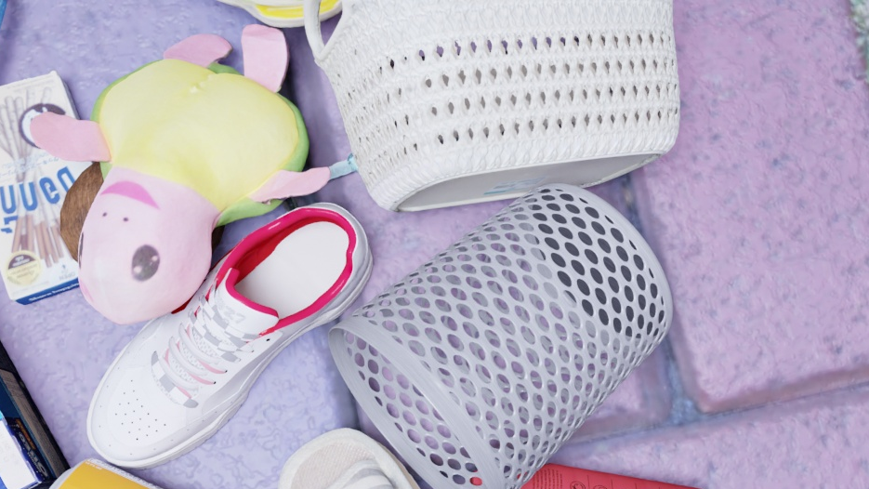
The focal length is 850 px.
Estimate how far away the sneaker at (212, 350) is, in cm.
57.7
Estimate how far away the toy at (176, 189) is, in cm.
56.1
